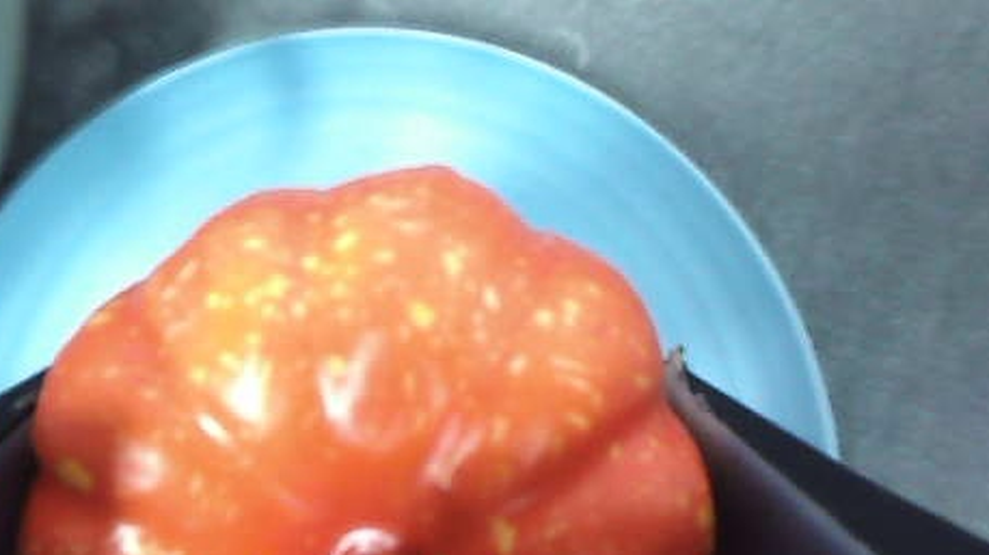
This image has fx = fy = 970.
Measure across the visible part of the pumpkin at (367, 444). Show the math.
Real span ≈ 7.1 cm
Edge pixels: (35, 444), (694, 444)
Apparent span = 694 - 35 = 659 px
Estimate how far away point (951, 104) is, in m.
0.244
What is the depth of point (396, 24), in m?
0.260
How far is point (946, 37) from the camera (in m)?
0.248
